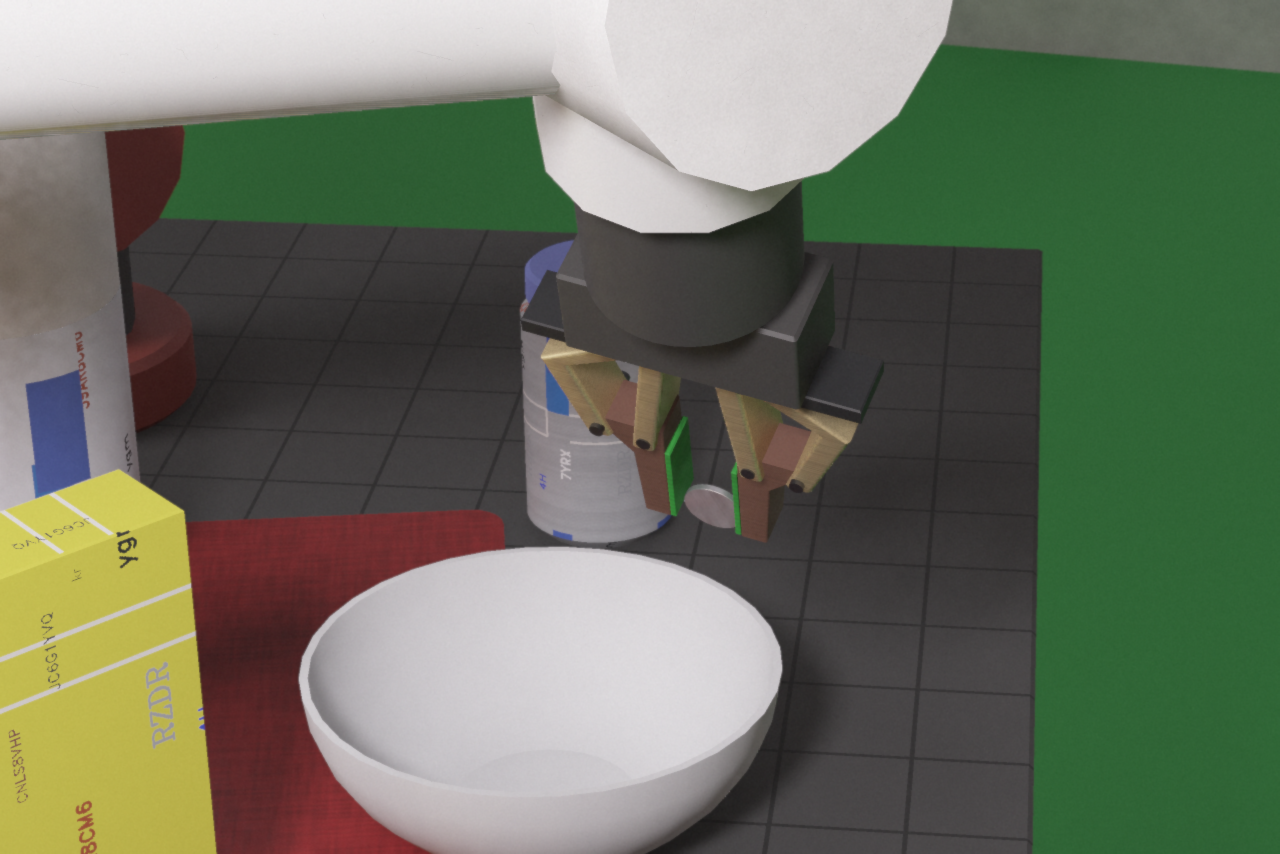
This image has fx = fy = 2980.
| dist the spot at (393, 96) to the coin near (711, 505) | 10.3in |
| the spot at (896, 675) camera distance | 45.2in |
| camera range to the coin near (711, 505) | 35.8in |
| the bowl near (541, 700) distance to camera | 43.8in |
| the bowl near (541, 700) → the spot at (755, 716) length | 5.1in |
